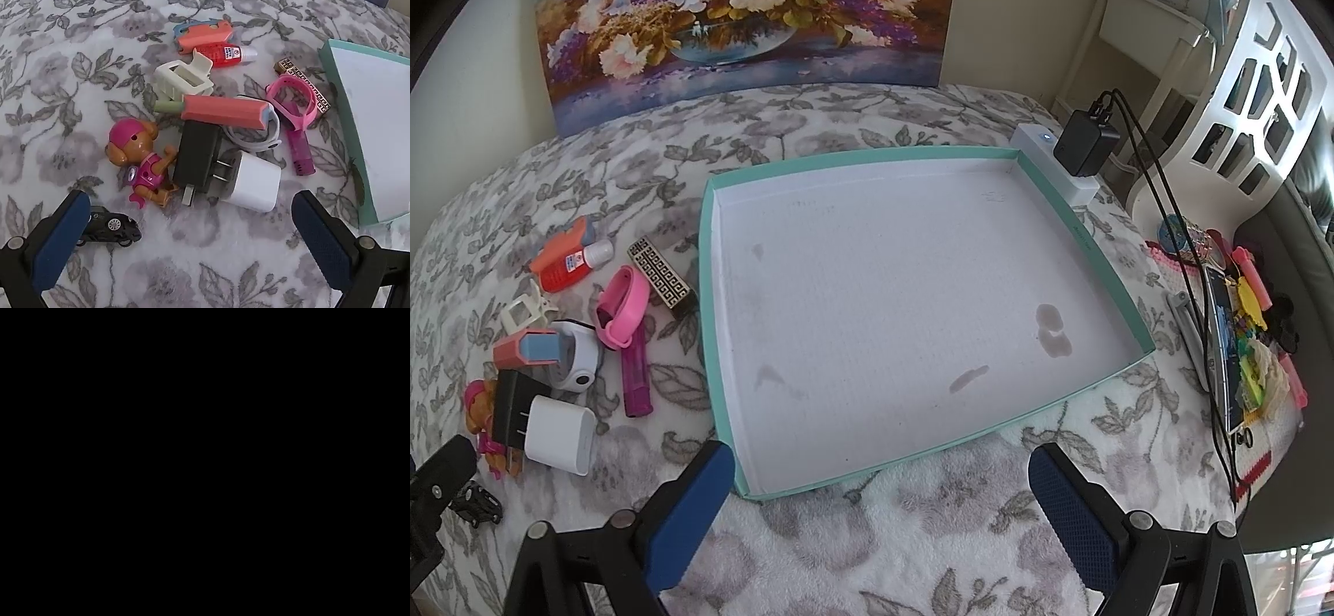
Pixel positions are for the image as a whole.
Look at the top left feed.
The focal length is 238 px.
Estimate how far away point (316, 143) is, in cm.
22.8
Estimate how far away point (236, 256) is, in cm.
17.9
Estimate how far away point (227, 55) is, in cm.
25.5
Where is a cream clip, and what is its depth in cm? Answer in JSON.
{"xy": [181, 79], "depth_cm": 22.2}
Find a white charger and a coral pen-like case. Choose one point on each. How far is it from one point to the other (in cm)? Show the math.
White charger: pixel (253, 181), depth ≈ 17.9 cm
Coral pen-like case: pixel (226, 109), depth ≈ 17.7 cm
Offset across the image ≈ 6.0 cm
Depth offset = 17.9 − 17.7 = 0.2 cm
Distance = √(offset across the image² + depth offset²) = √(6.0² + 0.2²) = 6.0 cm
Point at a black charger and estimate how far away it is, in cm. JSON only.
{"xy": [197, 158], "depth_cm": 18.0}
